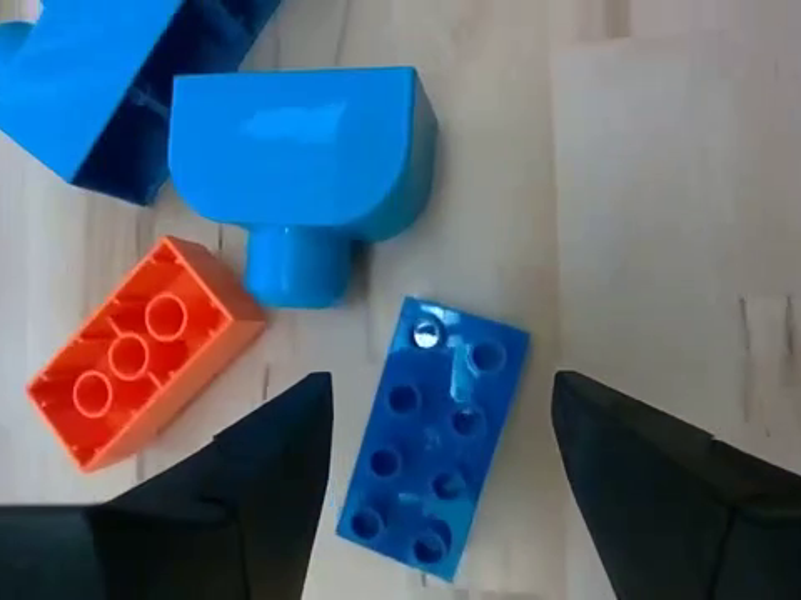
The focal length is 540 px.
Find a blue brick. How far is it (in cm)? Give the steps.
Position in the image: (433, 437)
Edges: (390, 557), (471, 313)
Size in the image = √((471 - 390)² + (557 - 313)²) = 257 px
Physical size ≈ 6.3 cm
Distance from the camera = focal length × physical size / size in the image = 540 × 6.3 / 257 = 13.2 cm
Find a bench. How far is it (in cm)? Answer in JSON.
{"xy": [688, 200], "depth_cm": 13.9}
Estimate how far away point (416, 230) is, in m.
0.155
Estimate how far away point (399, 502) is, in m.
0.133
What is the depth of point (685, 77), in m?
0.140
